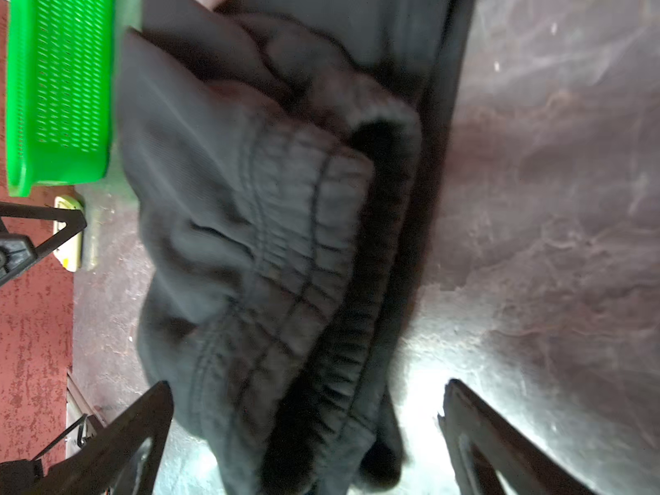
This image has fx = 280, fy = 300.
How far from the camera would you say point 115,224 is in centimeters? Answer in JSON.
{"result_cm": 38.2}
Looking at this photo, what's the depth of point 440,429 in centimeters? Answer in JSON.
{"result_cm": 13.1}
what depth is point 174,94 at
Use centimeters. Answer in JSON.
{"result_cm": 11.1}
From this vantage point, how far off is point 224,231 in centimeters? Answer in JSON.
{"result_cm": 11.4}
